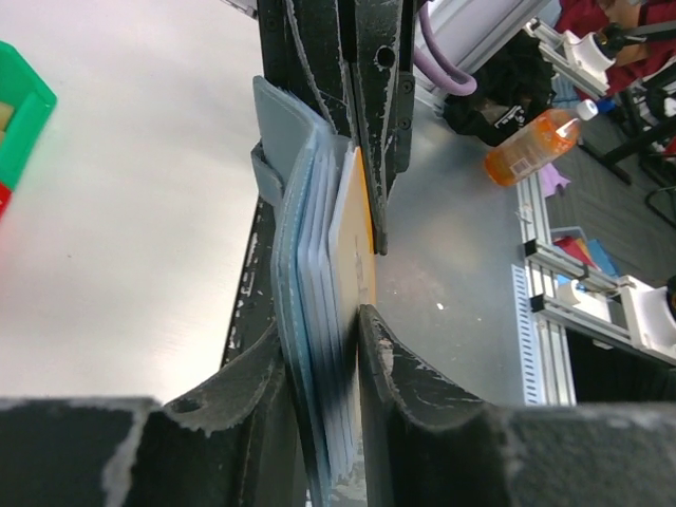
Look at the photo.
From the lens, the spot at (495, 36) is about 0.783 metres away.
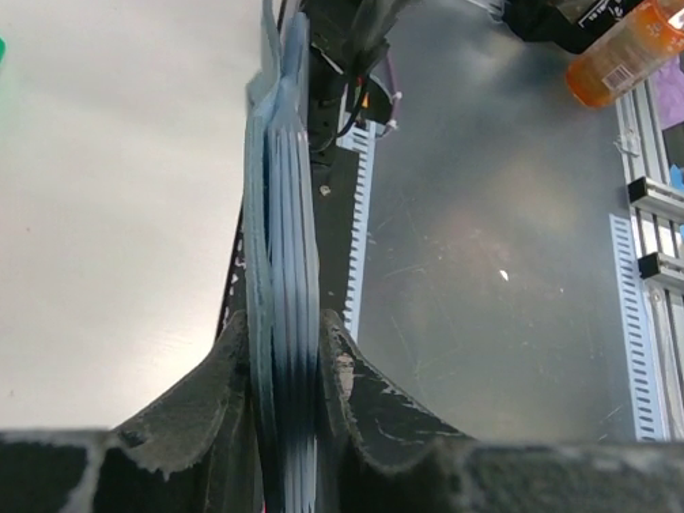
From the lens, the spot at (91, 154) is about 0.515 metres away.
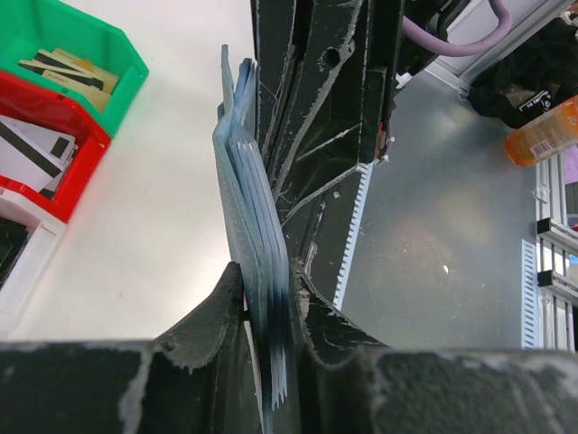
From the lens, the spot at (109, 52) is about 0.498 metres away.
